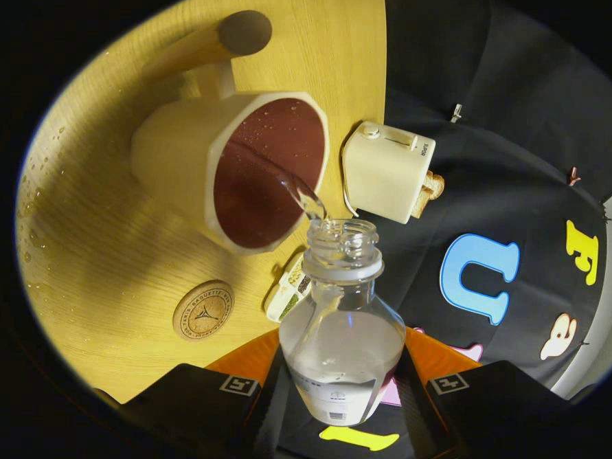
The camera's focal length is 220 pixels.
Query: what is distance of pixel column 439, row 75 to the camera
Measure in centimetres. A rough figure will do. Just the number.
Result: 59
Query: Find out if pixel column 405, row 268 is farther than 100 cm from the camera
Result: nope
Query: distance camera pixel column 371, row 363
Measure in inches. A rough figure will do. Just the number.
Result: 3
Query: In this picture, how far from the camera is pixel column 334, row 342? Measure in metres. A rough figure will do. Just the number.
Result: 0.09
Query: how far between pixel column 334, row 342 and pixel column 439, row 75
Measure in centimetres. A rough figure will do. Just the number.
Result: 108
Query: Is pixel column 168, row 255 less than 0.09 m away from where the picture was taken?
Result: nope
